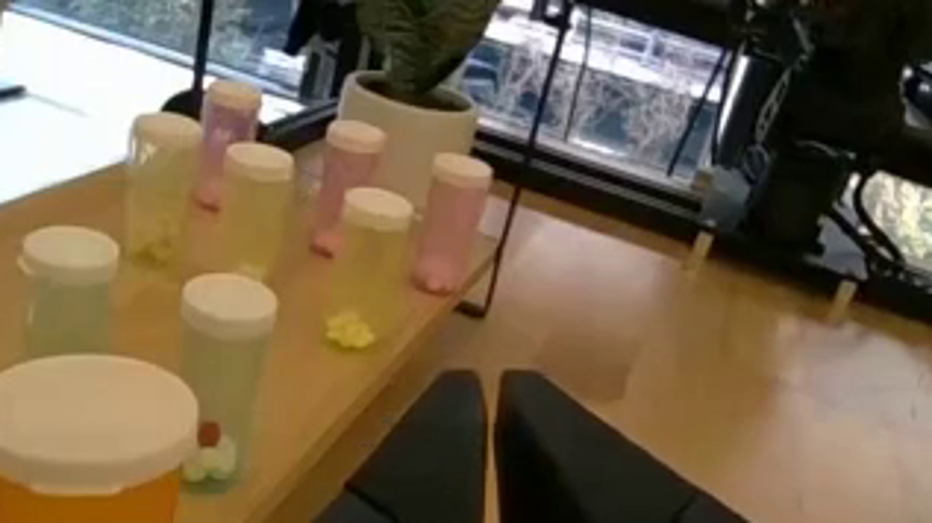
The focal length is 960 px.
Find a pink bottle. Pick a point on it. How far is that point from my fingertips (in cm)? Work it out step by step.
Where the fingertips would meet: pixel (488, 422), depth: about 11.0 cm
Pink bottle: pixel (460, 174), depth: about 42.0 cm
Forward = object depth - fingertip depth = 42.0 - 11.0 = 31.0 cm
Right of the fingertips: about 1.6 cm
Down from the fingertips: about -5.5 cm
Total distance = sqrt(forward^2 + right^2 + down^2) = sqrt(31.0^2 + 1.6^2 + (-5.5)^2) = 31.5 cm
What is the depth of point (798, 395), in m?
0.518
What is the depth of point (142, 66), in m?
3.520
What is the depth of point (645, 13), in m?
1.196
